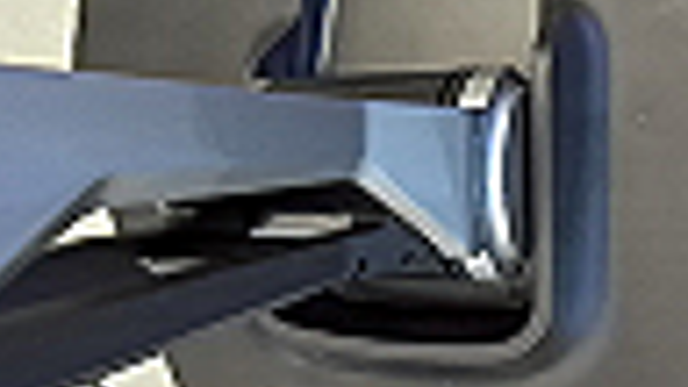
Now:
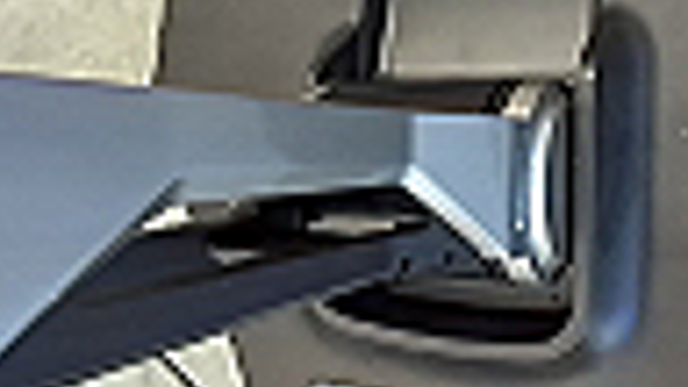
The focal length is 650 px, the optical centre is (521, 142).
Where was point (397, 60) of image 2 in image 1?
[340, 54]
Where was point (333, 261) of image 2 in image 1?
[284, 266]
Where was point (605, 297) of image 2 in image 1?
[567, 292]
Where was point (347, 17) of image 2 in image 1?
[285, 11]
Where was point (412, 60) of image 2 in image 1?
[356, 53]
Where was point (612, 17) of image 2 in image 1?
[563, 4]
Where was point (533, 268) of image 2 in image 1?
[494, 265]
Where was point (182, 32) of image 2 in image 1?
[100, 31]
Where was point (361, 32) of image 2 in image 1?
[300, 25]
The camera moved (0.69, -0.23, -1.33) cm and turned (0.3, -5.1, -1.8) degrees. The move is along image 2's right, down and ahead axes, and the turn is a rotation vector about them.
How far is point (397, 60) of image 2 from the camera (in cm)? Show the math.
In image 1: (340, 54)
Lens distortion: small
Corrected for the turn = (340, 54) rotated by (-0.3, 5.1, 1.8) degrees = (404, 55)
Parallax in x = 404 - 397 = 7 px, too small to triangulate
Depth ≈ 51.8 cm
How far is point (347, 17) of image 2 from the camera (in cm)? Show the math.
In image 1: (285, 11)
Lens distortion: small
Corrected for the turn = (285, 11) rotated by (-0.3, 5.1, 1.8) degrees = (353, 12)
Parallax in x = 353 - 347 = 6 px, too small to triangulate
Depth ≈ 50.6 cm
